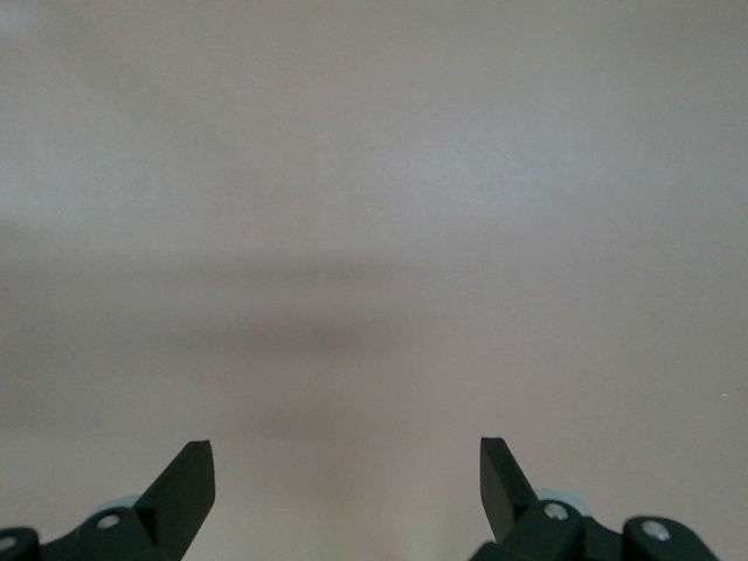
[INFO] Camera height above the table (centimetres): 62.1
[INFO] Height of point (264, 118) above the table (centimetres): 0.0
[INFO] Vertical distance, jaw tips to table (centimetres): 46.9
